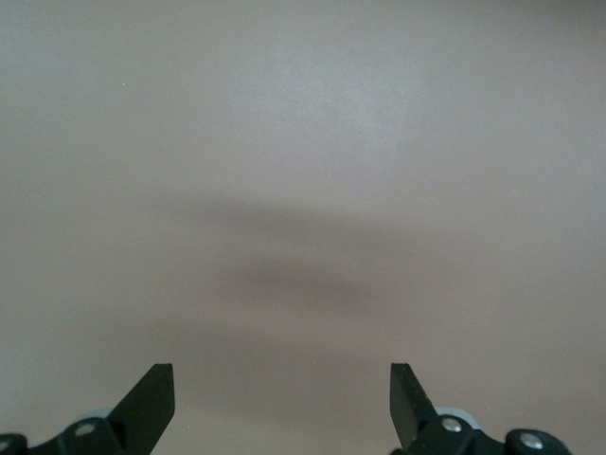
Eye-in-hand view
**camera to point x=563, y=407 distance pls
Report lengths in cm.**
about 56 cm

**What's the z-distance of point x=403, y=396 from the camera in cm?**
about 13 cm

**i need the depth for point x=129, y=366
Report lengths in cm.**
about 58 cm

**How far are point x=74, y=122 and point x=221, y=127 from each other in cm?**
about 21 cm

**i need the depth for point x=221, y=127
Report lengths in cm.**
about 50 cm

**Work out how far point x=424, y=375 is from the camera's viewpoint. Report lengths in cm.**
about 56 cm

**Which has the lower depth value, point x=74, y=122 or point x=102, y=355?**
point x=74, y=122

